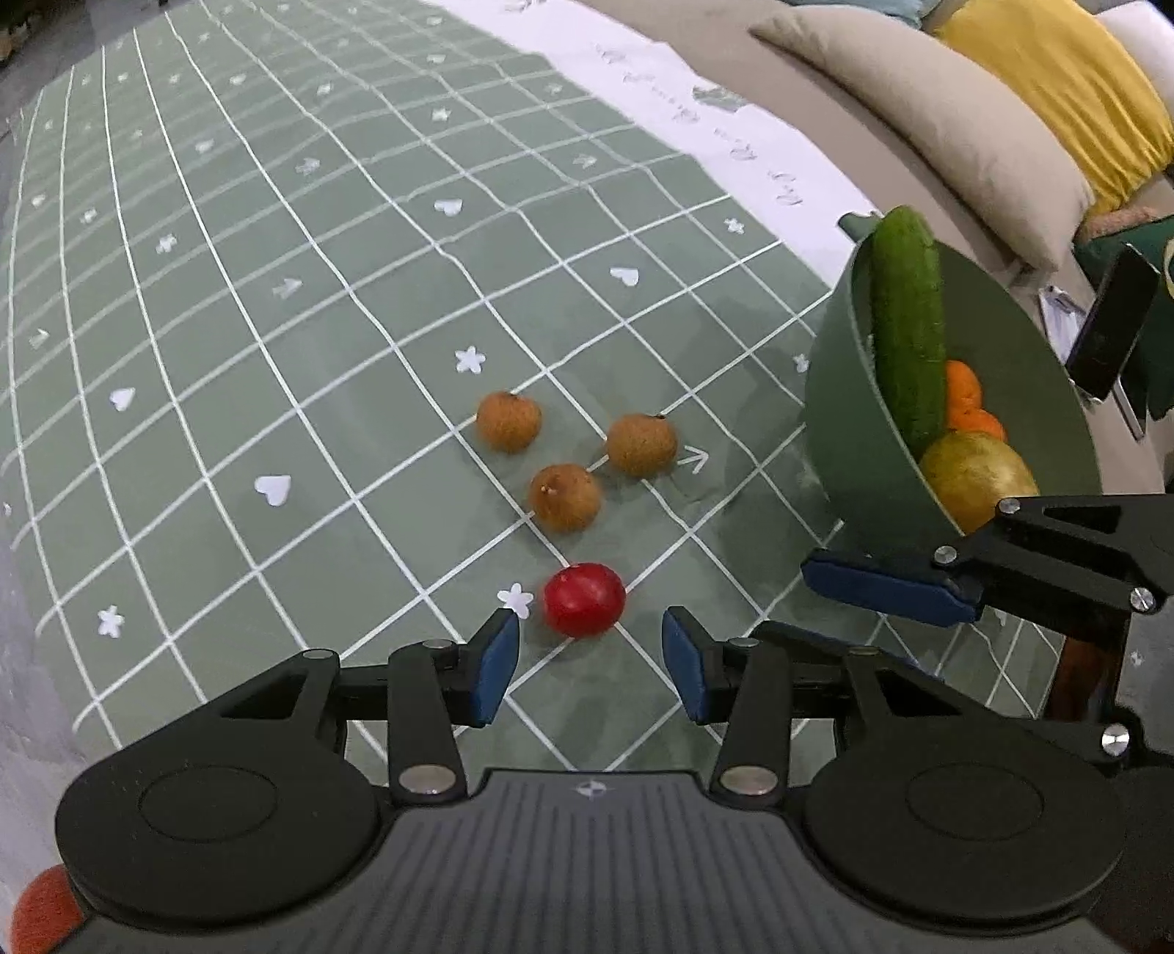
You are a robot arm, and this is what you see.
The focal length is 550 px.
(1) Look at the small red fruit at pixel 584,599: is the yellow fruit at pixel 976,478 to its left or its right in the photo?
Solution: right
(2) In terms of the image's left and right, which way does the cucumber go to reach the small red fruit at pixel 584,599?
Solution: left
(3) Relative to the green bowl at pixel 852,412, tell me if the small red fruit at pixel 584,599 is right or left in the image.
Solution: left
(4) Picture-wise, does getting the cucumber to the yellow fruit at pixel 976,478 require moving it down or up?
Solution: down
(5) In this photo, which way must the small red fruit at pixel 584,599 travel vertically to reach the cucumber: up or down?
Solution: up
